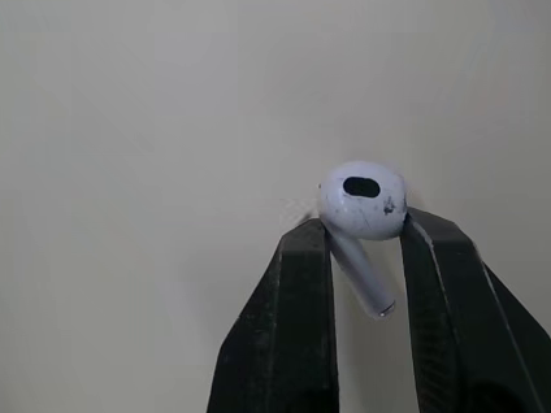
The white earbud at [361, 205] or point [276, 331], which one's closer?
point [276, 331]
How far away from the viewer does point [416, 253] sit in mm? Number only.
82
Let me check the distance from point [416, 253] to the white earbud at [361, 205]. [mm] Number only.
15
Quick sanity check: point [374, 168] more than 40 millimetres out from the camera? True or false?
true
